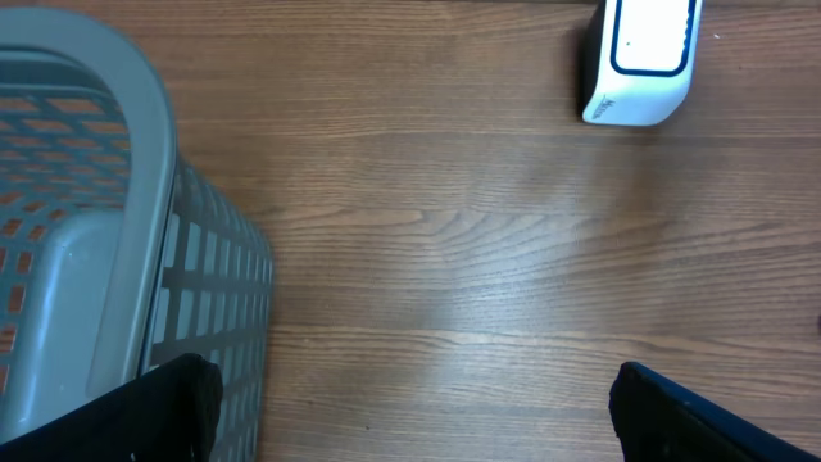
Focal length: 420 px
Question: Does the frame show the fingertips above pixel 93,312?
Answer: no

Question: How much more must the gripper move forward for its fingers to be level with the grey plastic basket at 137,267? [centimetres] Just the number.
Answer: 5.9

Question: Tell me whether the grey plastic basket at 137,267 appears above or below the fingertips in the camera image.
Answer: above

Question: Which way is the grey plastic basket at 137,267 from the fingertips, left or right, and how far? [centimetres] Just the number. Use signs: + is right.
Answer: -10.0

